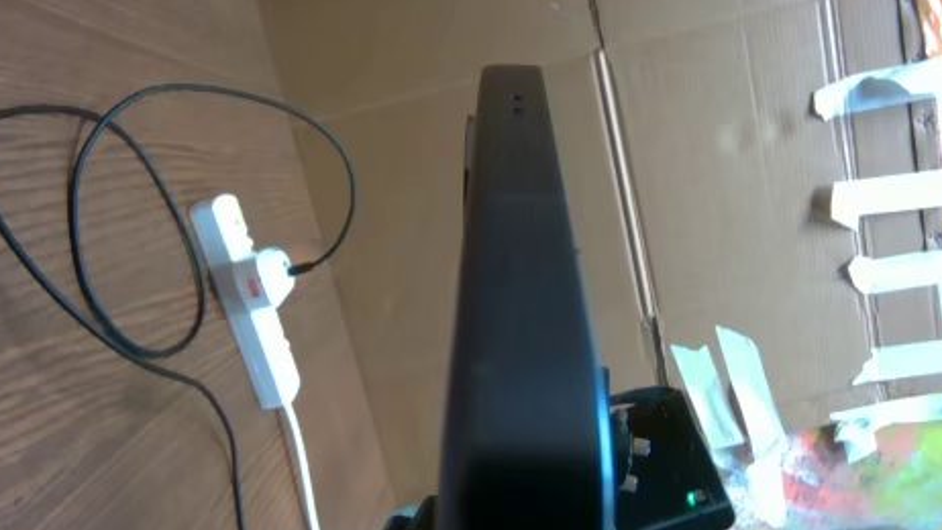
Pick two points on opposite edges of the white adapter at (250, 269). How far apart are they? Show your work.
Real size ≈ 20.1 cm
Endpoints: (222, 196), (297, 390)
Size in the image = √((297 − 222)² + (390 − 196)²) = 208 px
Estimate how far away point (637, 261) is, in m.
0.94
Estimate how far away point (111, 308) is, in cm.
44.5
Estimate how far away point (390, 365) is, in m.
0.99
